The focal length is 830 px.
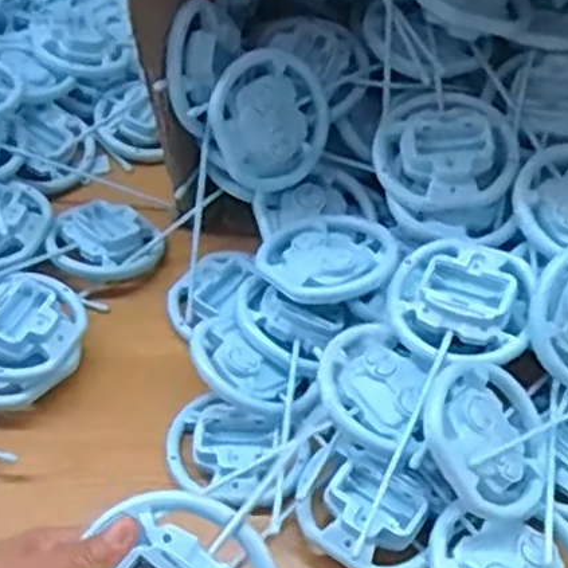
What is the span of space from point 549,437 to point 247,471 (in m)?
0.20

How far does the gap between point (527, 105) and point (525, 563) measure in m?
0.35

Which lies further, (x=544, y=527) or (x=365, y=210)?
(x=365, y=210)

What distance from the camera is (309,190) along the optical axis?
2.266 ft

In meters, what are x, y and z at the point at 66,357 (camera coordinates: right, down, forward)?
(-0.170, 0.058, 0.627)

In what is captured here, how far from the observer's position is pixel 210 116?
643 mm

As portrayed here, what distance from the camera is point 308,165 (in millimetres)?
686

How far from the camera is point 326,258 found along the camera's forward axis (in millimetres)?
628

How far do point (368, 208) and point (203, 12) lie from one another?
0.21m

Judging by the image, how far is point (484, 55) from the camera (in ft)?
2.30

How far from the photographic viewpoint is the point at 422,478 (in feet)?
1.78

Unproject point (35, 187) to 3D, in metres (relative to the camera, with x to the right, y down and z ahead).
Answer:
(-0.237, -0.091, 0.777)

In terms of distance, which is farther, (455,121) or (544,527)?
(455,121)

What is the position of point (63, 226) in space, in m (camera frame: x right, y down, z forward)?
(-0.194, -0.050, 0.715)

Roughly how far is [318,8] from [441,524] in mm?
456

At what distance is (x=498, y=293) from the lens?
0.58 m

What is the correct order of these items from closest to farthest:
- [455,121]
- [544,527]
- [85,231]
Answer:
[544,527]
[455,121]
[85,231]

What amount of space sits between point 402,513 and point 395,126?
0.29m

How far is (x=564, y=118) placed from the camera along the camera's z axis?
668mm

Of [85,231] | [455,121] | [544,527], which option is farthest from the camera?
[85,231]

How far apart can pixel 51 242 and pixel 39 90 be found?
178 mm

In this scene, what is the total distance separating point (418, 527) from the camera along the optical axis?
1.761ft
